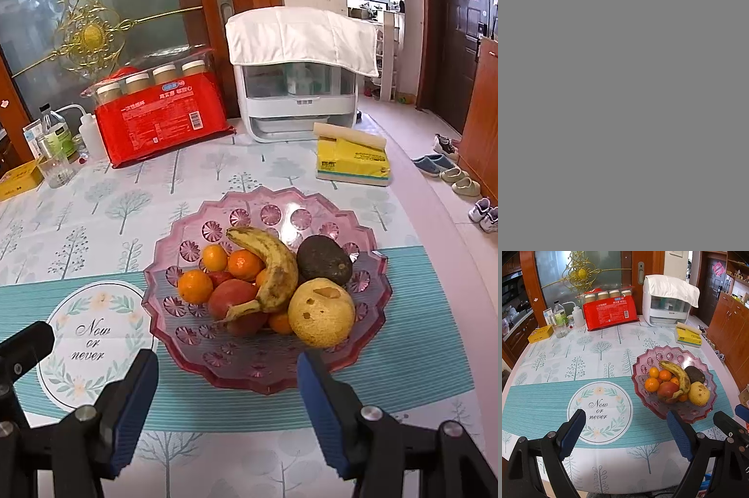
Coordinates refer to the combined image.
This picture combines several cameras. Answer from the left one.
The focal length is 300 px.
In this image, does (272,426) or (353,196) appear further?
(353,196)

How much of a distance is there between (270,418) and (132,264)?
30.3 cm

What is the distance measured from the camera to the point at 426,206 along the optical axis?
1.536 feet

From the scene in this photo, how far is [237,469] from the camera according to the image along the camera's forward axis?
239 mm

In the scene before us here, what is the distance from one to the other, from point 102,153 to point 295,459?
2.589 ft

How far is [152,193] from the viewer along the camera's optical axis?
55.6 cm

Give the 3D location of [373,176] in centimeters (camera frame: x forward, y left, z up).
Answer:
(49.9, -22.9, 13.5)

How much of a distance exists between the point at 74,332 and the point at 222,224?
0.875ft

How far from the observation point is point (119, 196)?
0.563 m

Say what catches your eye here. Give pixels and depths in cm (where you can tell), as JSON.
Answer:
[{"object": "red apple", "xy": [233, 299], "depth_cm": 30.5}, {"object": "scalloped pink glass fruit bowl", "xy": [275, 215]}, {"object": "spotted yellow banana", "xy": [272, 268], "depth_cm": 31.0}, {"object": "blemished yellow pear", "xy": [321, 313], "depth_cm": 25.5}, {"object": "dark avocado", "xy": [324, 260], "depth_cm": 31.5}]

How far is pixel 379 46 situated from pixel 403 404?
10.846 ft

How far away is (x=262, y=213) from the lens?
16.32 inches

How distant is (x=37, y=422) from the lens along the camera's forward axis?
0.876 ft

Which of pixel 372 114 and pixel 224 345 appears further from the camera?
pixel 372 114

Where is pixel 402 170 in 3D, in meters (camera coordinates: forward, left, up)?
(0.543, -0.318, 0.168)

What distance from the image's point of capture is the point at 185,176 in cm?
57.9

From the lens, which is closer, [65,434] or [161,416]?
[65,434]

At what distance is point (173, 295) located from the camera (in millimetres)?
336
